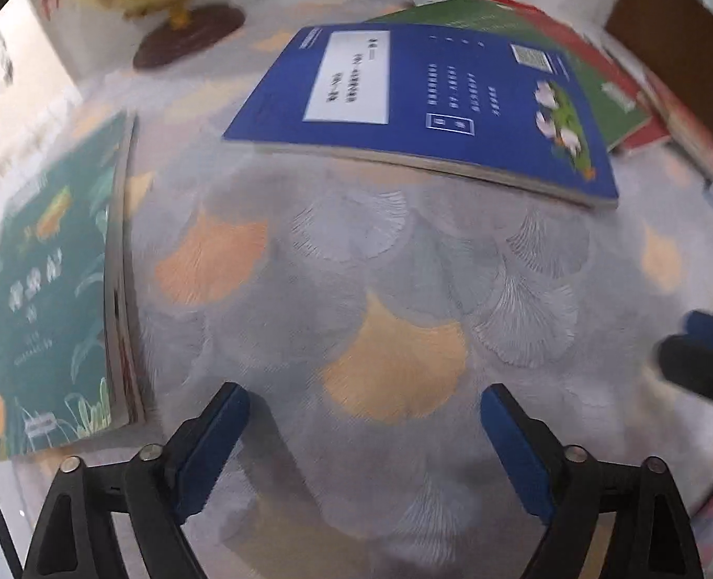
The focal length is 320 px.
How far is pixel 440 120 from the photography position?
0.509 ft

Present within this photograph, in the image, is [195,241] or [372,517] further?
[195,241]

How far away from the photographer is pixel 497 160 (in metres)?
0.14

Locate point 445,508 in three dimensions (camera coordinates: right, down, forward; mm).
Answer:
(33, 82, 98)

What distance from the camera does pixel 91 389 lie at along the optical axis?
10.4 centimetres

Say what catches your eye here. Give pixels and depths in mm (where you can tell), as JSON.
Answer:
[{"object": "cardboard box", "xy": [694, 70]}, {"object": "green book", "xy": [474, 12]}, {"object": "blue book", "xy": [416, 106], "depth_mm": 160}, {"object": "leaf-patterned tablecloth", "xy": [396, 274], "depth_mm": 131}, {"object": "teal book", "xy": [55, 284]}]

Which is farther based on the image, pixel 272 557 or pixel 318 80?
pixel 318 80

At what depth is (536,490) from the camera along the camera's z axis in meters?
0.06

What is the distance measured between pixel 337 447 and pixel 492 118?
7.19 inches

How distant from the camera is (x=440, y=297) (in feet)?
0.42

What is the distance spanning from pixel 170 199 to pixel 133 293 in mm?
54

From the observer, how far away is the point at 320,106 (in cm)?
16.6

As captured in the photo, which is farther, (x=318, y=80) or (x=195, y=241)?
(x=318, y=80)

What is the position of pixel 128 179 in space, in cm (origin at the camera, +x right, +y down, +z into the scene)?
(-14.2, -6.9, 15.6)

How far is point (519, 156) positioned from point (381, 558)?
7.72 inches

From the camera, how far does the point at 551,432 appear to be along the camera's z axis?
0.240 feet

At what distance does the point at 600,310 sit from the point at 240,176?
0.19m

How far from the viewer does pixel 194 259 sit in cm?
13.4
